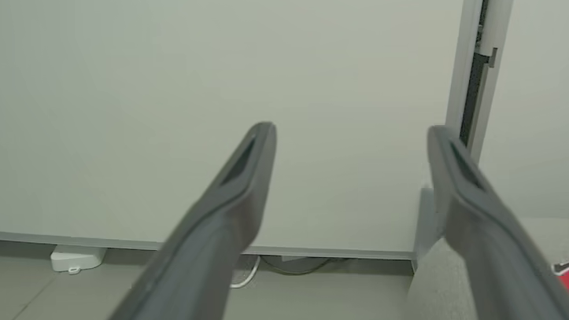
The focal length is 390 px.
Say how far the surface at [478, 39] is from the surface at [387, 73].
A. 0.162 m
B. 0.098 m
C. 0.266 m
A

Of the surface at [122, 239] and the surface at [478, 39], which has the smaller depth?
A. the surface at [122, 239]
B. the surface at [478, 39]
B

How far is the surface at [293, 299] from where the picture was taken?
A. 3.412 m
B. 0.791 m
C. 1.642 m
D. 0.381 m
B

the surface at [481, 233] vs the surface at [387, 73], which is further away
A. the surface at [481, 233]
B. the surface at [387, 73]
B

